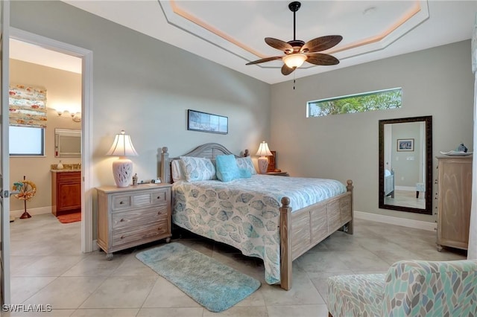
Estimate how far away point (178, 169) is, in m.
3.49
